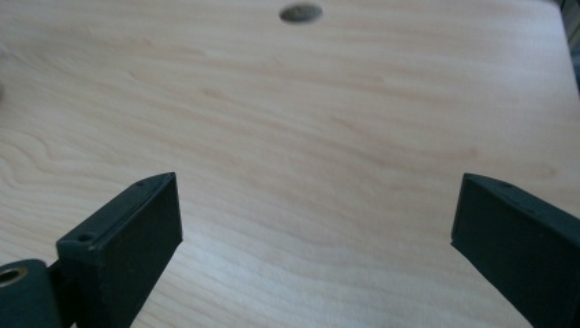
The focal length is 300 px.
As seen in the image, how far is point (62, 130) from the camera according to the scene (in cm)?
24.6

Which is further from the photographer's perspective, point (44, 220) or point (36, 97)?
point (36, 97)

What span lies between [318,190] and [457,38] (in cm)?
21.1

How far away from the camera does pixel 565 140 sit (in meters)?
0.19

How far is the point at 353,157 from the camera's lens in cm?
19.7

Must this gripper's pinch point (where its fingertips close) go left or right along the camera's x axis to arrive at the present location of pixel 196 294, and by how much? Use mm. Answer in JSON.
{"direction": "left", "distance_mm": 56}

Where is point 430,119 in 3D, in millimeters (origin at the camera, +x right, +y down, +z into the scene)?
(101, -32, 212)

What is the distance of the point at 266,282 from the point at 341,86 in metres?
0.17

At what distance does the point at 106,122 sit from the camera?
24.7 centimetres

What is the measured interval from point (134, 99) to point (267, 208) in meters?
0.17

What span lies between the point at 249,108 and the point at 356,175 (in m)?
0.10

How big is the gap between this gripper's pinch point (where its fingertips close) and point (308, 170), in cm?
8.2

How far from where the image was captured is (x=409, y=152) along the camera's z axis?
7.68 inches

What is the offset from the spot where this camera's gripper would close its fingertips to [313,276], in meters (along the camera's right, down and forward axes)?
(0.004, 0.051, 0.039)

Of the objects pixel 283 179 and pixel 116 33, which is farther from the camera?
pixel 116 33

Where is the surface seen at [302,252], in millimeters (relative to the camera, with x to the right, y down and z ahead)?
(7, 48, 160)

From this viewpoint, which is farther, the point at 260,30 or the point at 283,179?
the point at 260,30

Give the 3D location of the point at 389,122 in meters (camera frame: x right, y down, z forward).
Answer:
(0.072, -0.030, 0.214)

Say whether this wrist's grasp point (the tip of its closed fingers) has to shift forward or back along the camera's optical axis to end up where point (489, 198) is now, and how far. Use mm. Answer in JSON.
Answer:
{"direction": "back", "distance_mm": 33}

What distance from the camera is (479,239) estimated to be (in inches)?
3.28

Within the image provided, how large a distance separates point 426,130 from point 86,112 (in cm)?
27.8

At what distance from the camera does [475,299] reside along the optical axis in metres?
0.14

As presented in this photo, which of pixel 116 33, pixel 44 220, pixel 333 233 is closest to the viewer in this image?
pixel 333 233

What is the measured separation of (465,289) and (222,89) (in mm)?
223

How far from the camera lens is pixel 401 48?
272 mm

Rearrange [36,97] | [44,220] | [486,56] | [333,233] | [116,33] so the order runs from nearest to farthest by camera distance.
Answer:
1. [333,233]
2. [44,220]
3. [486,56]
4. [36,97]
5. [116,33]

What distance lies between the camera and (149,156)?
216 mm
